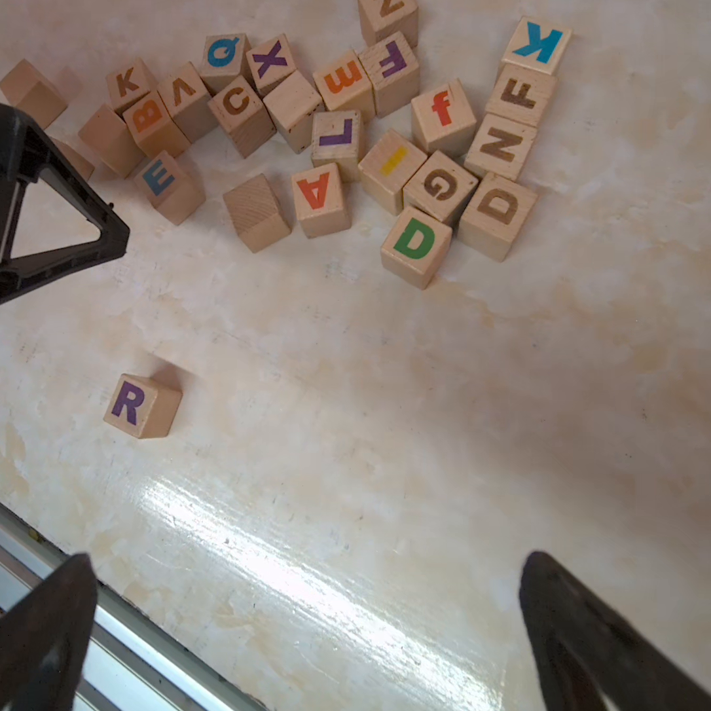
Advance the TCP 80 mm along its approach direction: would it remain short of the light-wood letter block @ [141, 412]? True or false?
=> True.
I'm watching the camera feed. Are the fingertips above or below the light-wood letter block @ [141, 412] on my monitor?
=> Below.
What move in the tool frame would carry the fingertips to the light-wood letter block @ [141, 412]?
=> 97 mm to the left, 70 mm down, 154 mm forward.
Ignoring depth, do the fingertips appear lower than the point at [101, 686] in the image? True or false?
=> False.
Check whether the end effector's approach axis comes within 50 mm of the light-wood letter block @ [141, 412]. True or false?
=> False.
